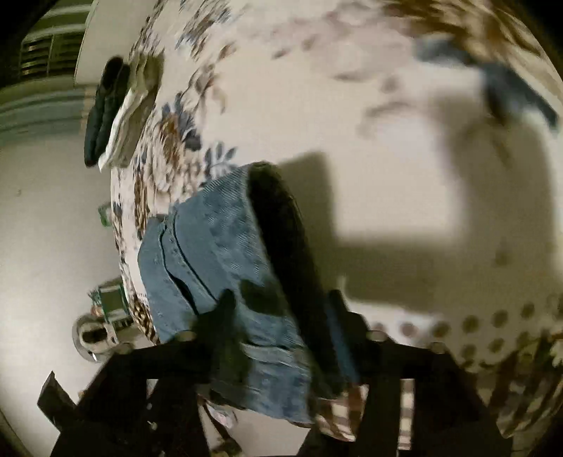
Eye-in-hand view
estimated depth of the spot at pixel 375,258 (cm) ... 12.9
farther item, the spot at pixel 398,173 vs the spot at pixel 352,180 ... spot at pixel 352,180
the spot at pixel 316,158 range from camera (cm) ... 14.7
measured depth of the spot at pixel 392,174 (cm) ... 11.4
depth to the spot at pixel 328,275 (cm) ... 15.4
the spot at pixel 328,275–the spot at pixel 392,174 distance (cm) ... 8.3
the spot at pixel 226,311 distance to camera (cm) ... 9.1
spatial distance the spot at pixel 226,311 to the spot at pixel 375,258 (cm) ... 9.5
